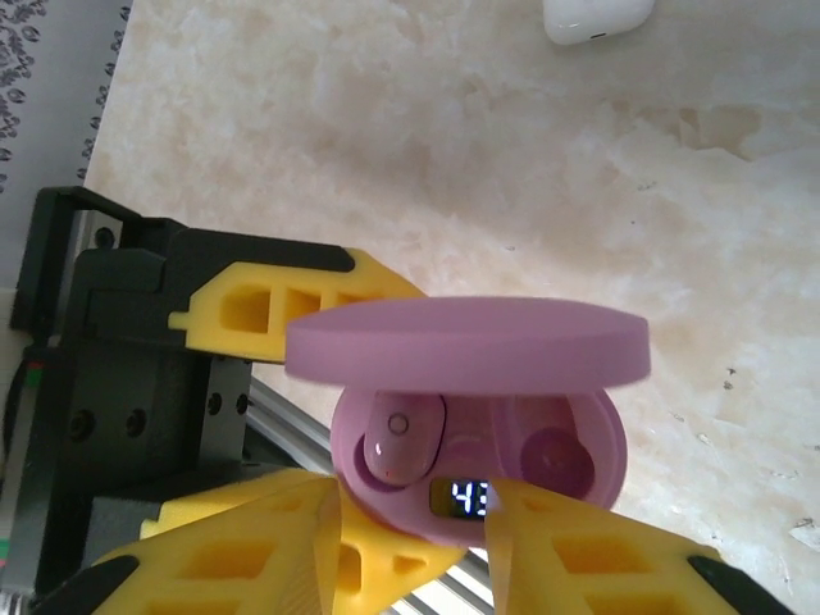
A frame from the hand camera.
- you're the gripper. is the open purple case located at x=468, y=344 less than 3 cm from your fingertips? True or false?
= False.
